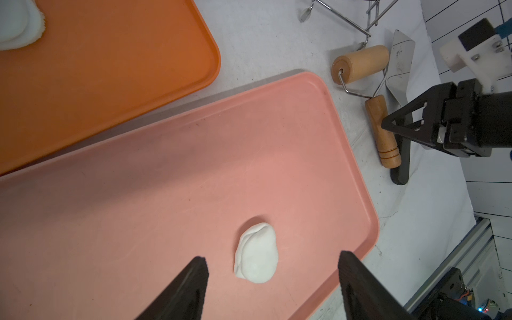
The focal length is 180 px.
Q: Which is nearer to bumping into the top border of the picture: the roller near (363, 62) or the dough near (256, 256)?
A: the roller
Q: If the roller were slid straight toward the dough, would it move right or left across the image?
A: left
Q: Suppose you stand behind the camera facing the same way. Which shoulder, right or left, is the roller farther from?
A: left
Q: With the camera turning leftward, would whatever is at the centre of the current view leave the shot earlier or later than the pink tray near (111, 214)?
A: earlier
